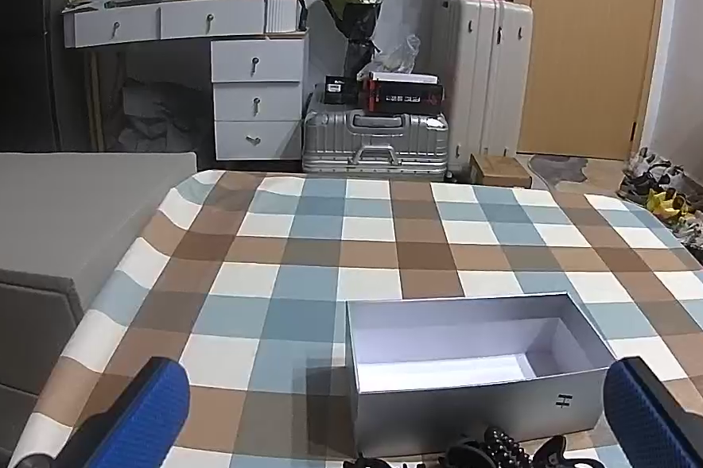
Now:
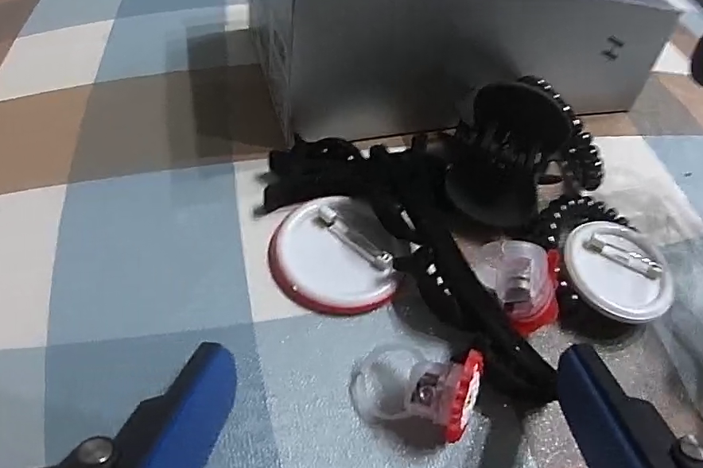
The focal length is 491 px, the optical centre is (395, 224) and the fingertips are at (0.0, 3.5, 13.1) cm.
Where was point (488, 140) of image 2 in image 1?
out of view
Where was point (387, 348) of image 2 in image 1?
out of view
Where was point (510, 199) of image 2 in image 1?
out of view
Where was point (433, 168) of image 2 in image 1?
out of view
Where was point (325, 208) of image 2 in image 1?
out of view
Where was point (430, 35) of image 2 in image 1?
[440, 411]
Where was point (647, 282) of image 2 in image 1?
out of view
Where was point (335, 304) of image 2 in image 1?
out of view
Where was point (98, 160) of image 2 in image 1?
[250, 444]
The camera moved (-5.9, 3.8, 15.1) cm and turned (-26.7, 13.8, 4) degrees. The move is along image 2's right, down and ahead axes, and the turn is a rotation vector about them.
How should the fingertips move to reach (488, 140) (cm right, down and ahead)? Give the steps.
Same point in image 1: out of view, so can't triangulate
Estimated depth ~ 15.0 cm
Right of the camera = (x - centre x) * depth / focal length = (488 - 395) * 15.0 / 491 = 2.8 cm
Down from the camera = (y - centre y) * depth / focal length = (140 - 224) * 15.0 / 491 = -2.6 cm
From the fingertips = (right, down, depth) - fingertips = (2.8, -2.6, 15.0) - (0.0, 3.5, 13.1) = (2.8, -6.1, 1.9) cm
Between the fingers? no
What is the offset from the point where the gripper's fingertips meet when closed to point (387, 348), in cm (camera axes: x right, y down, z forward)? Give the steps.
Same point in image 1: out of view, so can't triangulate
Estimated depth ~ 13.3 cm
Right of the camera = (x - centre x) * depth / focal length = (387 - 395) * 13.3 / 491 = -0.2 cm
Down from the camera = (y - centre y) * depth / focal length = (348 - 224) * 13.3 / 491 = 3.4 cm
From the fingertips = (right, down, depth) - fingertips = (-0.2, 3.4, 13.3) - (0.0, 3.5, 13.1) = (-0.2, -0.1, 0.2) cm
Between the fingers? yes
